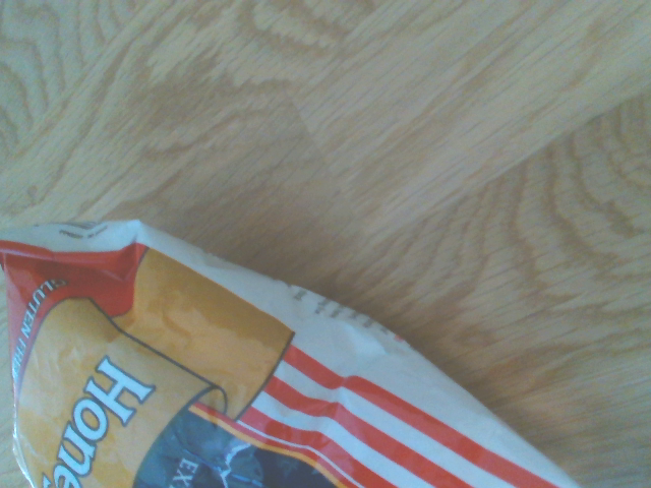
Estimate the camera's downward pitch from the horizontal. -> Around 57 degrees.
